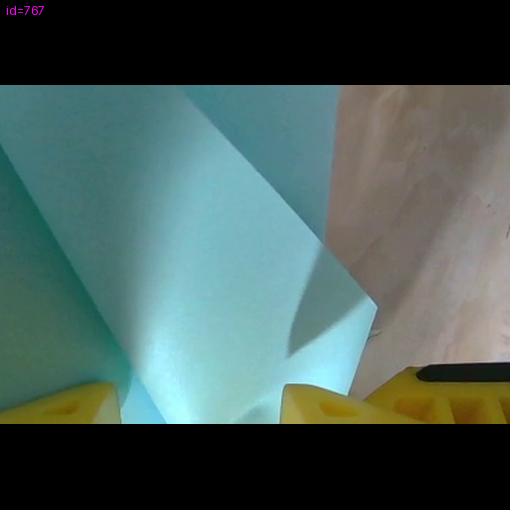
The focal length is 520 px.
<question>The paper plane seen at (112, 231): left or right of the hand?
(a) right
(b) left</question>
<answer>(b)</answer>
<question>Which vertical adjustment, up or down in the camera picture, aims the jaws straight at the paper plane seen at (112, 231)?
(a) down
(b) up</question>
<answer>(b)</answer>
